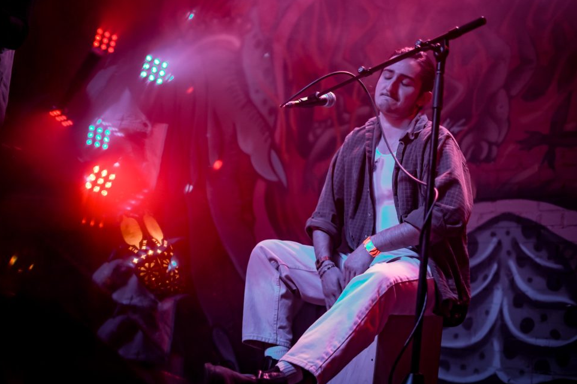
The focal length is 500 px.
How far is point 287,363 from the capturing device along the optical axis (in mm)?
1487

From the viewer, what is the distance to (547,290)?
265 centimetres

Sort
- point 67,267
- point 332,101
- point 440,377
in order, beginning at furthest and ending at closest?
1. point 67,267
2. point 440,377
3. point 332,101

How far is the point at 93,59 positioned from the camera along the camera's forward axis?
12.8 ft

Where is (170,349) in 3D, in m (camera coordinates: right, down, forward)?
(-0.79, 1.06, 3.36)

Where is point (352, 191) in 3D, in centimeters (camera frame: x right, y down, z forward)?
(28, 0, 215)

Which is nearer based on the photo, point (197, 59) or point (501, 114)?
point (501, 114)

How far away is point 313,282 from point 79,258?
207cm

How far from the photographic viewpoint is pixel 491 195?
293 centimetres

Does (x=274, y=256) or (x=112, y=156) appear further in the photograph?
(x=112, y=156)

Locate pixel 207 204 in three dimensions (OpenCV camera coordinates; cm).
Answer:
(-61, 9, 372)

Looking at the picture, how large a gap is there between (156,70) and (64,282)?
1750 mm

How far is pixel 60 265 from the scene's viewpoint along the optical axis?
334 centimetres

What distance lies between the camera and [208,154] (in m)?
3.81

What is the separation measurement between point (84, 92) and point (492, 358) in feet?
11.0

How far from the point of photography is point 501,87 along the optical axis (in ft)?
9.78

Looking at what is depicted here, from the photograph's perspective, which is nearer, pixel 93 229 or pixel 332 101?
pixel 332 101

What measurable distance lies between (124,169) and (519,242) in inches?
108

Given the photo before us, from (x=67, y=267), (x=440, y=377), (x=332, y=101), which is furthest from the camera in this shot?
(x=67, y=267)

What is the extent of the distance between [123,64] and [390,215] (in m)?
2.81

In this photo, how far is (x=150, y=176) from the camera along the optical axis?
3795 mm

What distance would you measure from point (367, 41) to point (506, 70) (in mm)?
949

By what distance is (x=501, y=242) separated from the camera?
2850 mm
